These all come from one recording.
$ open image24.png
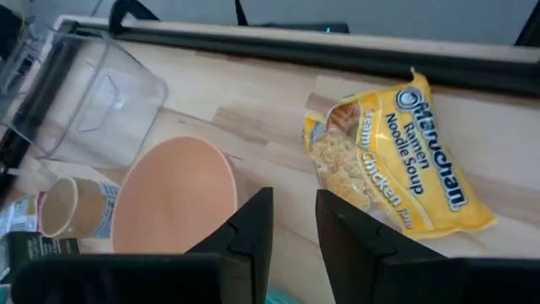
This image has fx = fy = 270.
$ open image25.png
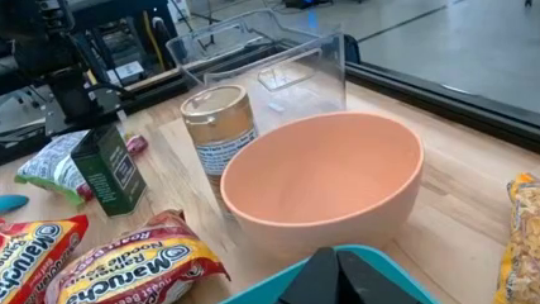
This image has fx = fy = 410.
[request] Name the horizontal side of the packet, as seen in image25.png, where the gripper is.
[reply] right
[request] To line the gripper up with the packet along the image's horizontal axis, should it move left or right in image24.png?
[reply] right
